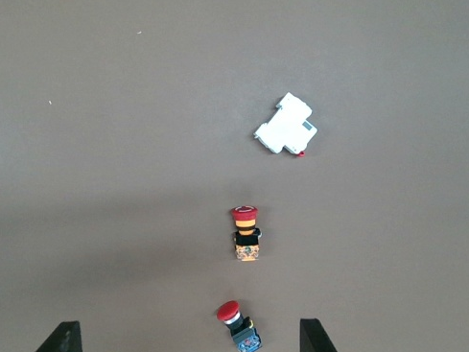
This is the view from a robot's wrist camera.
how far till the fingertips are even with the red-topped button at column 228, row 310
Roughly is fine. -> Roughly 0.38 m
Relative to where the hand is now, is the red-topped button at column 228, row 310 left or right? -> Right
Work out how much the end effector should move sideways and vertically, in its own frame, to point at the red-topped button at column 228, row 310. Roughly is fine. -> Right by 0.03 m, down by 0.17 m
